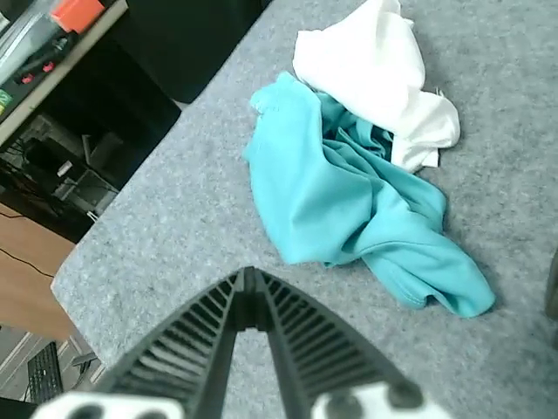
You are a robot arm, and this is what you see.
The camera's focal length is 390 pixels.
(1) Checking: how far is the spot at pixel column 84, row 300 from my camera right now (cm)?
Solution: I'd estimate 40.0 centimetres.
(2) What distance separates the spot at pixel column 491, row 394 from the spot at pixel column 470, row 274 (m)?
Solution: I get 0.063 metres.
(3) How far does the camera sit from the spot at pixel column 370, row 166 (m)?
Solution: I'd estimate 0.284 metres.
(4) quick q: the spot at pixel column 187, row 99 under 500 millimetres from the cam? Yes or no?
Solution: No.
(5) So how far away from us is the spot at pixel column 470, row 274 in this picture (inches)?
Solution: Approximately 8.8 inches.
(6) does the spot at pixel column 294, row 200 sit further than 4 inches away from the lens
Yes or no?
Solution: Yes.
